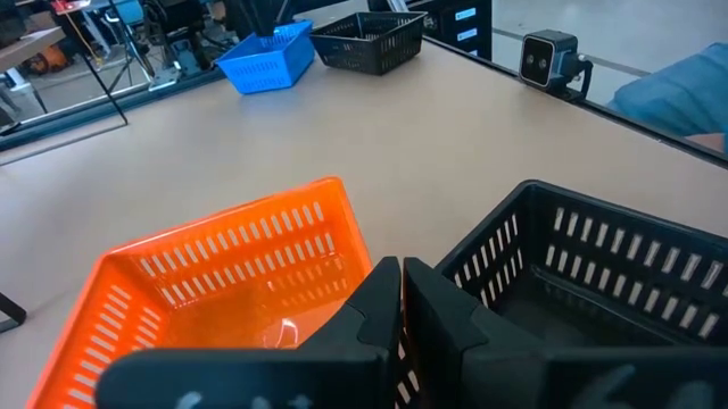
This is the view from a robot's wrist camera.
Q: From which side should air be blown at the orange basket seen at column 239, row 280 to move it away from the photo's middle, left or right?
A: Right
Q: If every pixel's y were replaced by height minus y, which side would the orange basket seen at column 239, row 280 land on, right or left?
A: Left
